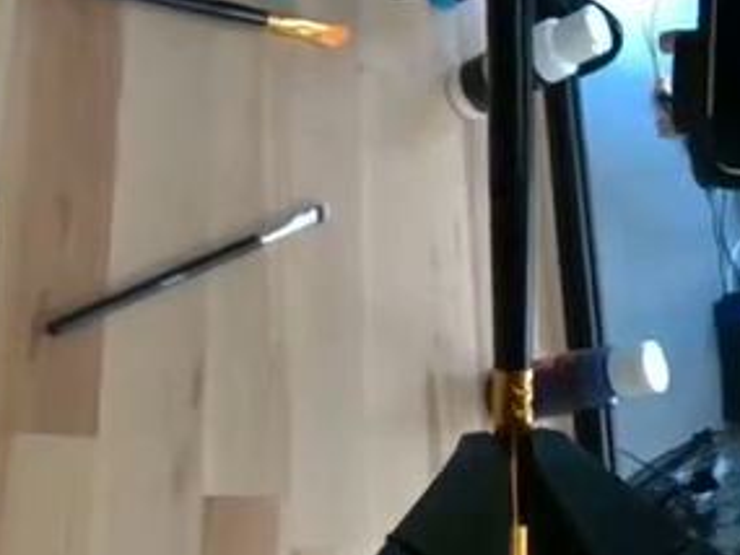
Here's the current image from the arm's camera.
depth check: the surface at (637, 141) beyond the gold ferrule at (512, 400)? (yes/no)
Yes

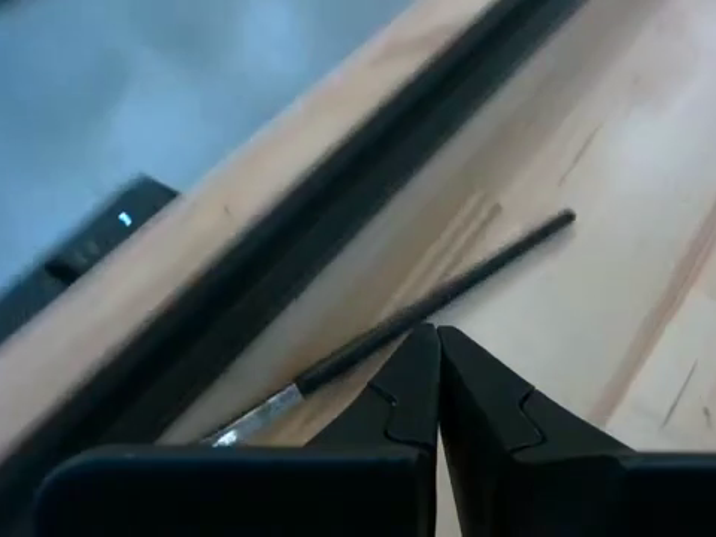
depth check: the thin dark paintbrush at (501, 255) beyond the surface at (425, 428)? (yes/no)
Yes

